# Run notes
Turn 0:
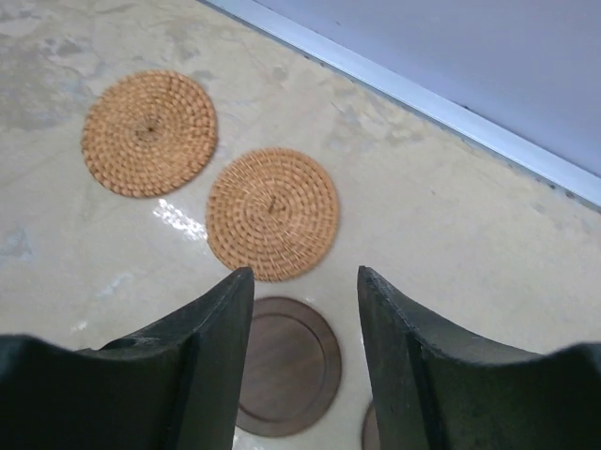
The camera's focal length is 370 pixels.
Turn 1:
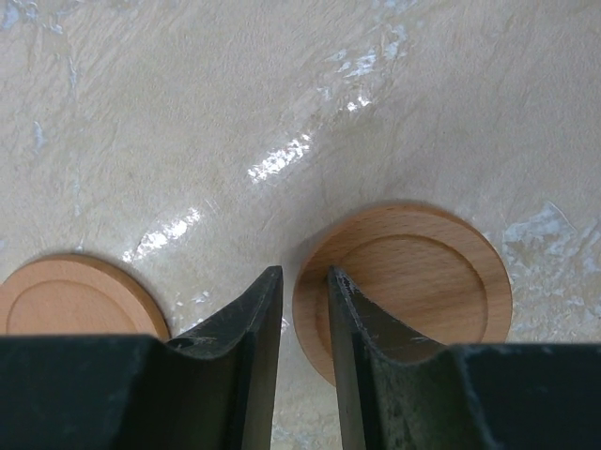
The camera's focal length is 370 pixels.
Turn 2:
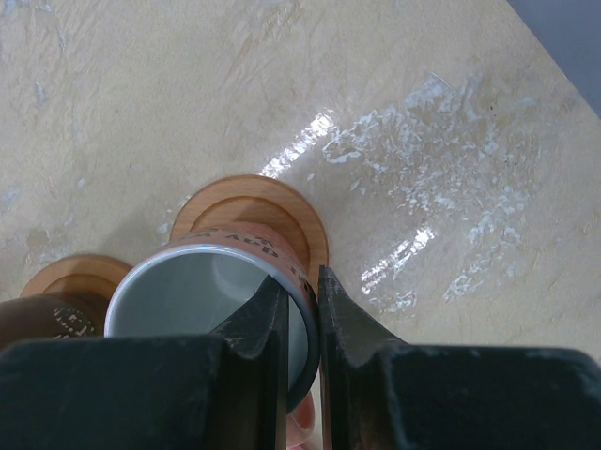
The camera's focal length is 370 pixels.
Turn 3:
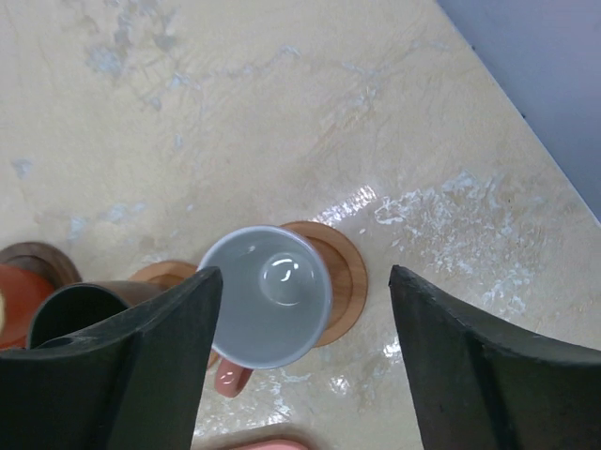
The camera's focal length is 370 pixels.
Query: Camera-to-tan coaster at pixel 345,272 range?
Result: 0.260 m
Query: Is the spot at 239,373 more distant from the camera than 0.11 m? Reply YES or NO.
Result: YES
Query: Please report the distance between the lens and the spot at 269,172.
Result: 0.275 m
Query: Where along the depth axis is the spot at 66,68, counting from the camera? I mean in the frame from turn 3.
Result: 0.296 m
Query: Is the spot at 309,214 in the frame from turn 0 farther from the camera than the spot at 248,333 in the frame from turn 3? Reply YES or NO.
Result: YES
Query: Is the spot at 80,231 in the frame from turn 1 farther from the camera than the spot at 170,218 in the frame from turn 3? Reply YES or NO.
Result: NO
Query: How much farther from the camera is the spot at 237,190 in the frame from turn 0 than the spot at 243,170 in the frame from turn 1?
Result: 0.120 m
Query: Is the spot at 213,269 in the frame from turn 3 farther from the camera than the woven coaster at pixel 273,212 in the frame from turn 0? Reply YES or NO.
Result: NO
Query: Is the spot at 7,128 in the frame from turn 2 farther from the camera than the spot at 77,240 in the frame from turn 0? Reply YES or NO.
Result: NO
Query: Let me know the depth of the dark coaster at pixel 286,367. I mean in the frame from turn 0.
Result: 0.245 m
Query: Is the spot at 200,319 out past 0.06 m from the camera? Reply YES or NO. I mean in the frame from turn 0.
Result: YES
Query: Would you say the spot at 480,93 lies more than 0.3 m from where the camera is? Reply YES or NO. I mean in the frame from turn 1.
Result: NO
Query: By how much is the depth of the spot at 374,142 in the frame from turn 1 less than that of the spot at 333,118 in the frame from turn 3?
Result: 0.126 m
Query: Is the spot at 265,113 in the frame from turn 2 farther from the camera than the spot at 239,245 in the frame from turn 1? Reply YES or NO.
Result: YES
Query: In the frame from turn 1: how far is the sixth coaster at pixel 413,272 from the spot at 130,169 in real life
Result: 0.127 m
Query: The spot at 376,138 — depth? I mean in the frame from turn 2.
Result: 0.201 m
